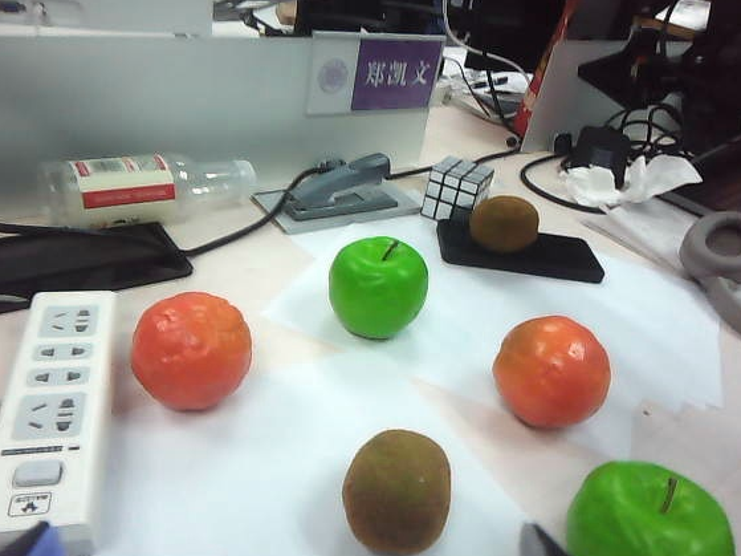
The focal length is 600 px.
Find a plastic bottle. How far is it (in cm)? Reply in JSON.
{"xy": [165, 186], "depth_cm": 56.0}
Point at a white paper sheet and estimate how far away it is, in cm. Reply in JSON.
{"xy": [223, 507], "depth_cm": 34.2}
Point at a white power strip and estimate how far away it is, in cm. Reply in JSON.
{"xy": [44, 469], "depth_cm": 30.5}
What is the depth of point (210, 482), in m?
0.354
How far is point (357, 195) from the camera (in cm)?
67.4
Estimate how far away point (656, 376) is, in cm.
50.0
